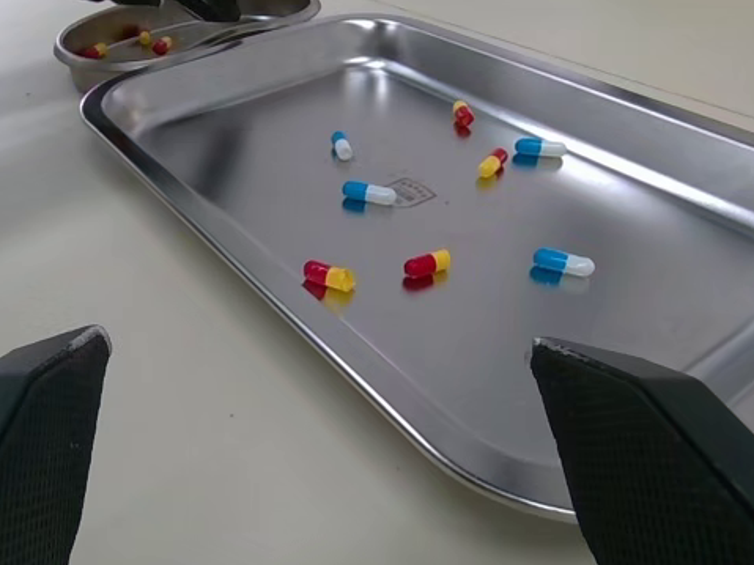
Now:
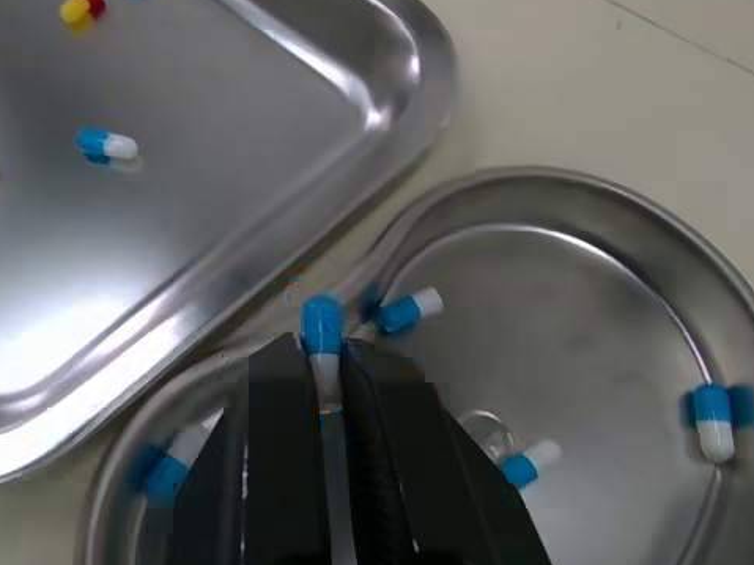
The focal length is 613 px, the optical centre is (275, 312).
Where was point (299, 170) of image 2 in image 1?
[749, 305]
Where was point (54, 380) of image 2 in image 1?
hidden
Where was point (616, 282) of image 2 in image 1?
out of view
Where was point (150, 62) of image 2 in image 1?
[565, 210]
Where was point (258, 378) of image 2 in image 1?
on the gripper
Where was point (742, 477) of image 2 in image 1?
out of view
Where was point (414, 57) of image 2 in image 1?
out of view
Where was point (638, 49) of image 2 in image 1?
out of view
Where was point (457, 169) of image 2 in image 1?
out of view
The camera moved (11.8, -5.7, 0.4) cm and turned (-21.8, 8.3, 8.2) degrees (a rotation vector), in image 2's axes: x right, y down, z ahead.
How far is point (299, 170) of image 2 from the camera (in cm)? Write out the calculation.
Same point in image 1: (749, 305)
Lens distortion: too large to triangulate
Estimated depth ≈ 20.5 cm
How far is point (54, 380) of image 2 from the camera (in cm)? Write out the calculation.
Same point in image 1: hidden, so can't triangulate
Estimated depth ≈ 17.2 cm
